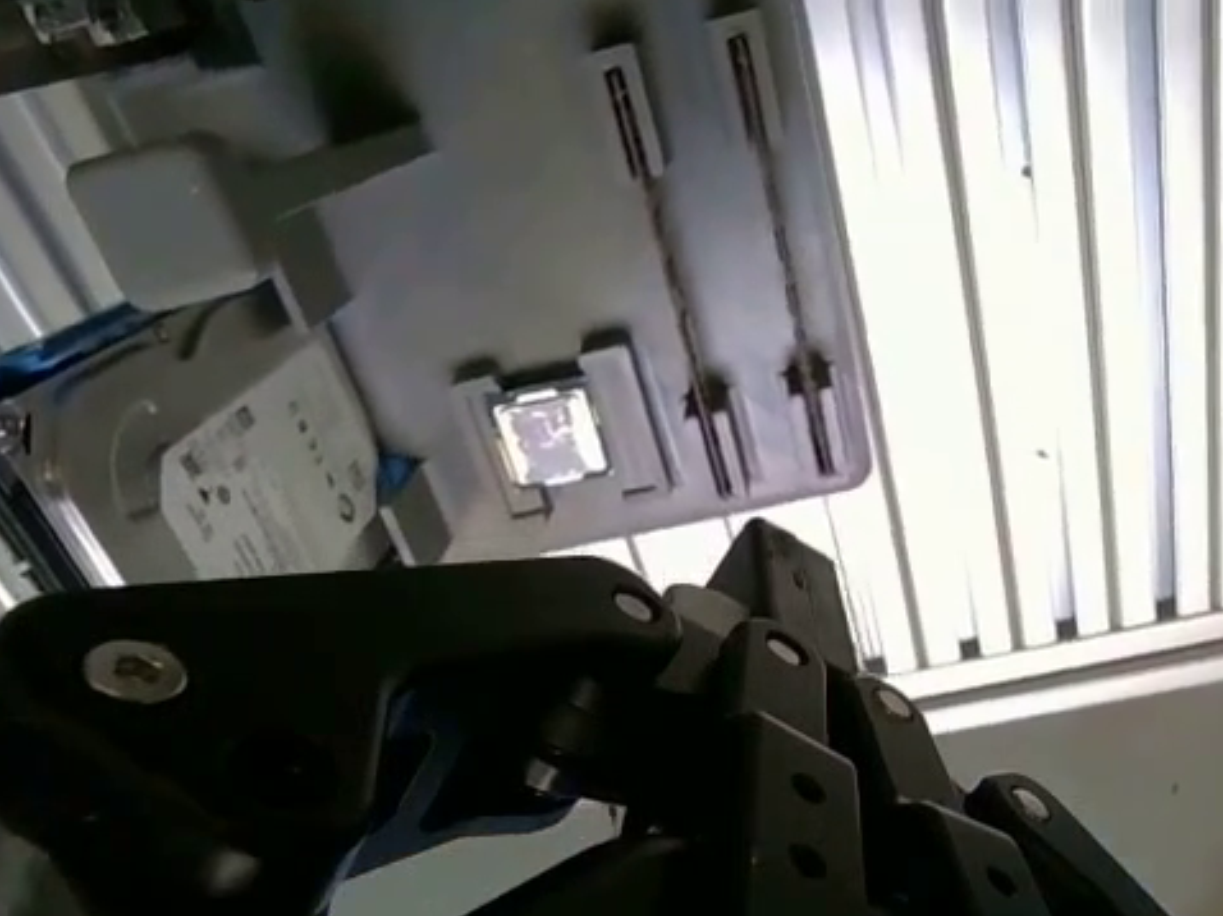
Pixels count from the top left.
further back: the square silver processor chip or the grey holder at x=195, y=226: The square silver processor chip.
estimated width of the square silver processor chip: 3.6 cm.
